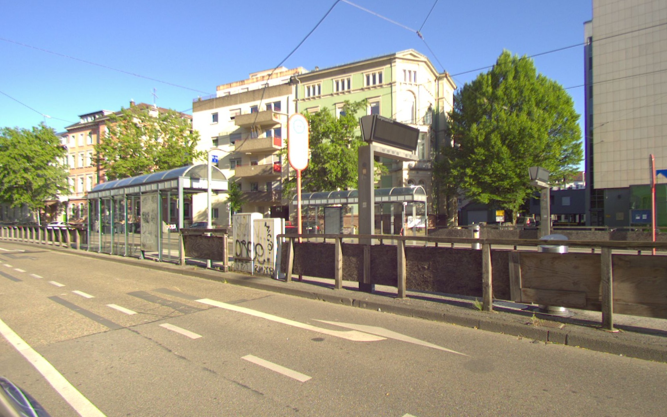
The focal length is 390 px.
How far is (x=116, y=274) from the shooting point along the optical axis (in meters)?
10.8

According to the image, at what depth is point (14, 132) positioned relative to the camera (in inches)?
2152

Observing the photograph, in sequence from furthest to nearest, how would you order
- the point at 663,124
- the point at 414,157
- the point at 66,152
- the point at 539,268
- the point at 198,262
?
the point at 66,152, the point at 663,124, the point at 198,262, the point at 414,157, the point at 539,268

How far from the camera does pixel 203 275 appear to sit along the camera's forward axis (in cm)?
954

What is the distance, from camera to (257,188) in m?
45.6

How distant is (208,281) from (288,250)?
2.28 m

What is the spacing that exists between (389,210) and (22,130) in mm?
53680

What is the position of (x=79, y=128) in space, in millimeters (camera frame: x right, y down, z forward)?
(-38173, -11744, 59428)

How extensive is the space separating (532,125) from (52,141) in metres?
62.6

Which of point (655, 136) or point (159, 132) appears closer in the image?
point (655, 136)

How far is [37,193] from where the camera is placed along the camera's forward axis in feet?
187

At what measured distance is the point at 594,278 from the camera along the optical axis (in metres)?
4.66

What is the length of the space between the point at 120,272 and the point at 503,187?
31278 mm

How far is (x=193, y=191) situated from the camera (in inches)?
563

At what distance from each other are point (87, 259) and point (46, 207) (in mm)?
62016

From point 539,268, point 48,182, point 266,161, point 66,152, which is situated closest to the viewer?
point 539,268

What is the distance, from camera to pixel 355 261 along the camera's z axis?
7.15 metres

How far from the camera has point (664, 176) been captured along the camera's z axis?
3036cm

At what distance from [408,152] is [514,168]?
26594 millimetres

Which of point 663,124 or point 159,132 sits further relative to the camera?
point 159,132

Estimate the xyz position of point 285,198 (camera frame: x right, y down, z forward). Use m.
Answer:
(-5.03, -0.96, 41.24)

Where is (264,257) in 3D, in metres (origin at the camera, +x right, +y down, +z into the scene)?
(-1.58, 1.08, 8.93)

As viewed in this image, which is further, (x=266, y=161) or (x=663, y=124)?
(x=266, y=161)
